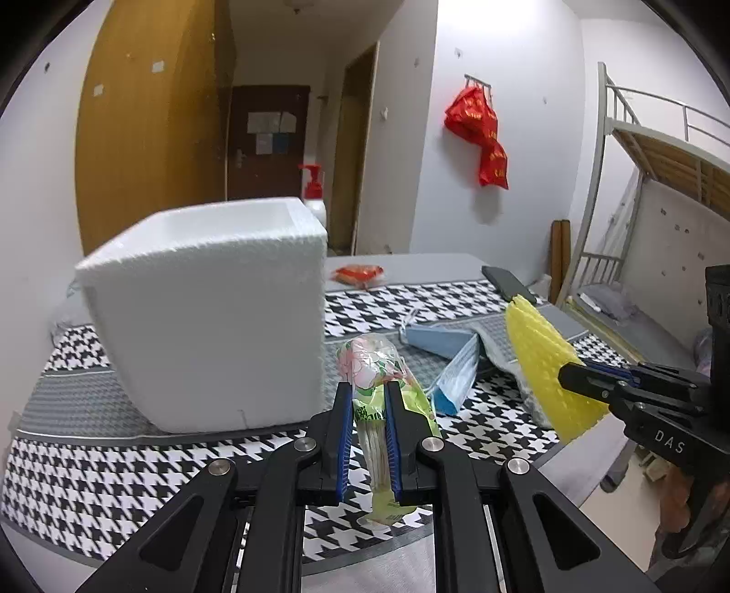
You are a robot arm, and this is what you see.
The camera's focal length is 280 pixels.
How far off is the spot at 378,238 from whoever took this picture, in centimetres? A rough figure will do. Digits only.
189
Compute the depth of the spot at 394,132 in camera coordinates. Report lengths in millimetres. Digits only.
1460
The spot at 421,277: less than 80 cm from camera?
yep
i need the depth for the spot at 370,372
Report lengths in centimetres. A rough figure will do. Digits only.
12
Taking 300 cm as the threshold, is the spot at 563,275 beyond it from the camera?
nope
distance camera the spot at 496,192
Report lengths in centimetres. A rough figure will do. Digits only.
152
